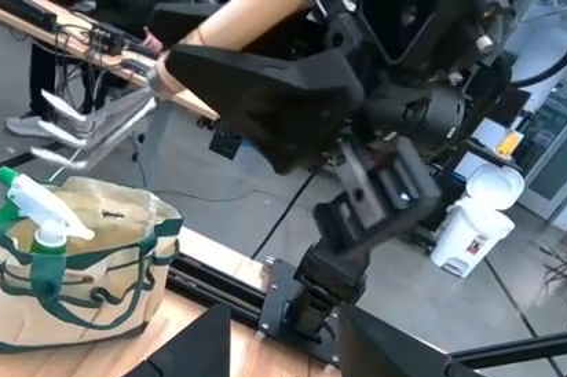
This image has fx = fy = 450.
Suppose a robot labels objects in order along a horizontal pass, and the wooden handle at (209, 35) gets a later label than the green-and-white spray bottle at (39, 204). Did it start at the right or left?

left

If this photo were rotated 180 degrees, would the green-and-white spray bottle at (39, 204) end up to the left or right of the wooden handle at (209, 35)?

right

